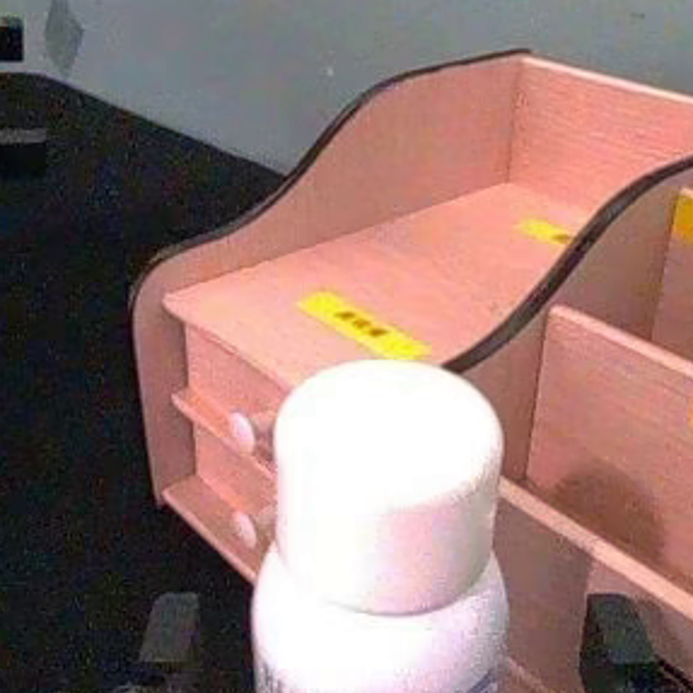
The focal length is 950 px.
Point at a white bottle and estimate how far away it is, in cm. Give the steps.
Position in the image: (380, 600)
Edge pixels: (254, 598), (502, 591)
Span in the image = sqrt((502 - 254)**2 + (598 - 591)**2) = 248 px
Actual span ~ 4.0 cm
Distance = focal length * actual span / span in the image = 950 * 4.0 / 248 = 15.3 cm
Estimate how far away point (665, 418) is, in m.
0.24
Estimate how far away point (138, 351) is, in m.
0.31
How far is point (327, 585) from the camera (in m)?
0.14
